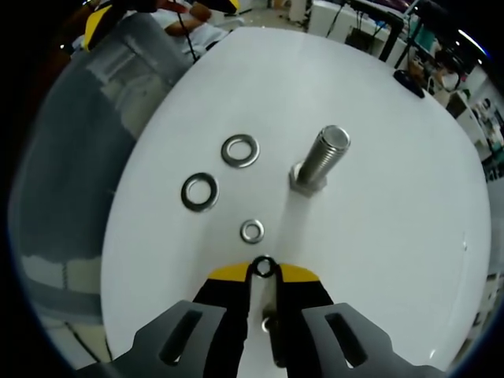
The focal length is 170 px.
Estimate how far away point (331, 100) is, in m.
0.17
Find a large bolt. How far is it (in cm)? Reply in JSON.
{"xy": [307, 176], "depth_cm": 11.8}
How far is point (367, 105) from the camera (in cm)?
17.7
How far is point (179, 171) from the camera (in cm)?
14.5
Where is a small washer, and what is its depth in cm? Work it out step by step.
Position in the image: (237, 163)
Endpoints: (221, 150), (259, 150)
Size in the image = 259 − 221 = 38 px
Physical size ≈ 3.5 cm
Depth = focal length × physical size ÷ size in the image = 170 × 3.5 ÷ 38 = 15.7 cm
